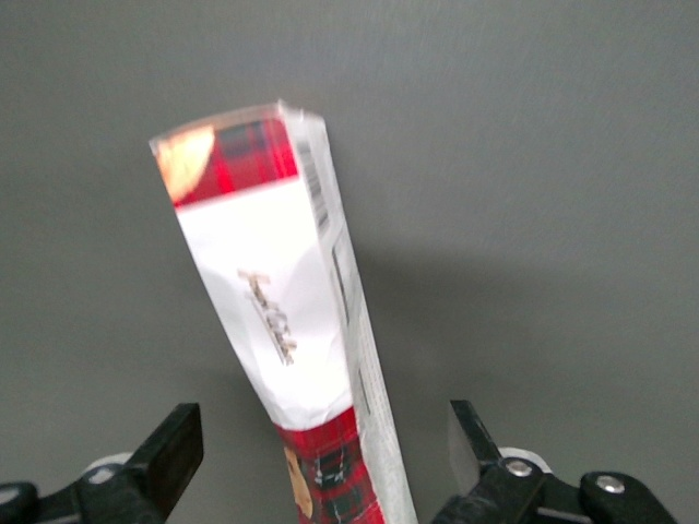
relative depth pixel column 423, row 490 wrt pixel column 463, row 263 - 4 centimeters
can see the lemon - 0
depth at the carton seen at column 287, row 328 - 13 centimeters
